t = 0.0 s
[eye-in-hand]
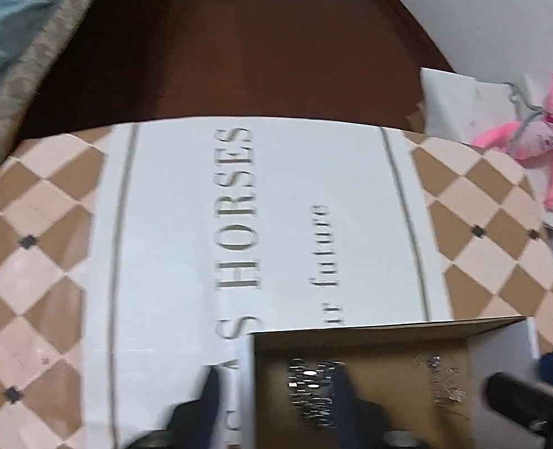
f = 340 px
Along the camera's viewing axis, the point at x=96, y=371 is 19 cm out.
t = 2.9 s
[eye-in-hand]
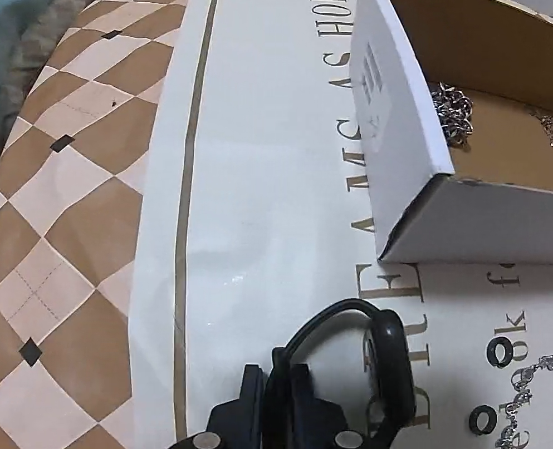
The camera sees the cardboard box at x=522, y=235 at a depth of 10 cm.
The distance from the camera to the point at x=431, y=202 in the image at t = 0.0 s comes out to 28 cm.
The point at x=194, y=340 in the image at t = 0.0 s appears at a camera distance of 21 cm.
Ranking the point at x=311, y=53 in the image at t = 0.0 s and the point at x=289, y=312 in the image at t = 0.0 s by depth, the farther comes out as the point at x=311, y=53 in the image at t = 0.0 s.
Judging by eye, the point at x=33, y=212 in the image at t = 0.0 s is 24 cm from the camera.
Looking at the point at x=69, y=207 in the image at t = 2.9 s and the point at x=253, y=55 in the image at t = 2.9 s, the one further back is the point at x=253, y=55 in the image at t = 2.9 s.
